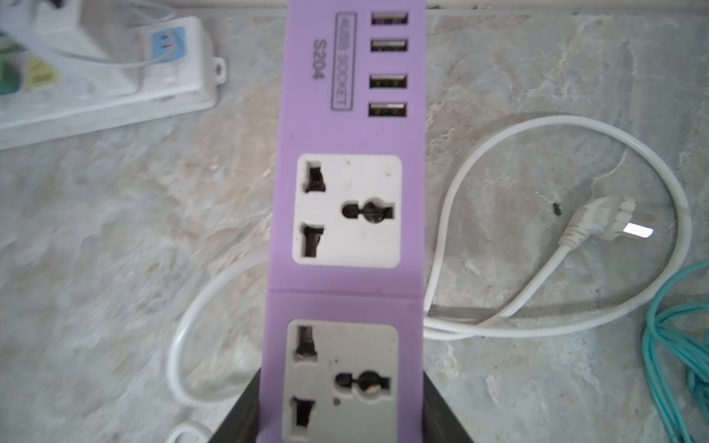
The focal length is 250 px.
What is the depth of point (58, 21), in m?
0.179
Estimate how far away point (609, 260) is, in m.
0.215
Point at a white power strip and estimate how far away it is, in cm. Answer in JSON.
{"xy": [57, 109], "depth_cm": 23.6}
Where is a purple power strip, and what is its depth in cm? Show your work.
Location: (331, 122)
Edges: (272, 220), (424, 222)
Size in pixels = sqrt((424 - 272)^2 + (222 - 220)^2) = 152 px
Actual size ≈ 4.6 cm
Distance from the camera = focal length * actual size / size in pixels = 250 * 4.6 / 152 = 7.6 cm
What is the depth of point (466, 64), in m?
0.256
